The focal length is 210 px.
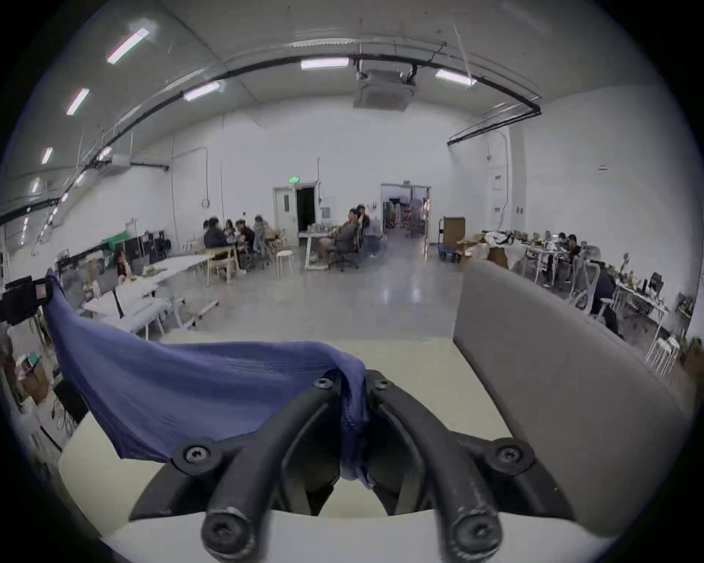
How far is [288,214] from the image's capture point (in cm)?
645.9

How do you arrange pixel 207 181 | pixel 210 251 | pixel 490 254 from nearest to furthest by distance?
pixel 210 251 → pixel 490 254 → pixel 207 181

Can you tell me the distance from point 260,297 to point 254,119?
5981 millimetres

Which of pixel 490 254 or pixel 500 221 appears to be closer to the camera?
pixel 490 254

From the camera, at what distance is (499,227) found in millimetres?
6014

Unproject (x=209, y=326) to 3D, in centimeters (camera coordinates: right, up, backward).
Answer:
(-172.5, -53.9, -211.2)

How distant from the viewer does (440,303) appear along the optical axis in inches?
109.79

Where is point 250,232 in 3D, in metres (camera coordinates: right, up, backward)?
(-2.230, 1.071, -4.168)

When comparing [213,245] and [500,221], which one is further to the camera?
[500,221]

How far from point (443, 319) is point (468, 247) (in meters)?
2.534

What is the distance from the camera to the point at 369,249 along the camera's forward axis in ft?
18.796

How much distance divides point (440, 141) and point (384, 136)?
1.966m

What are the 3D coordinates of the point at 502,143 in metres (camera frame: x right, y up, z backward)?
(5.176, 4.735, -4.842)

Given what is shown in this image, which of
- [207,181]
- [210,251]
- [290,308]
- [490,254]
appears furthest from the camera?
[207,181]

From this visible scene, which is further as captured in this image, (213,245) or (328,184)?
(328,184)

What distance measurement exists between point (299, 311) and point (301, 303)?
230 millimetres

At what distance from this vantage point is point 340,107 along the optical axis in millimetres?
5243

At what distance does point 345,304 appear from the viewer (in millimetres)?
2826

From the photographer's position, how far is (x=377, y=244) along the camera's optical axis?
570.7 centimetres

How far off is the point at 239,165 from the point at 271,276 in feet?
15.623

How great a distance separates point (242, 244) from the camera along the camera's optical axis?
158.25 inches

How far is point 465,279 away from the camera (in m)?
1.004

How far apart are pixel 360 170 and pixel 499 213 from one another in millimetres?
5051
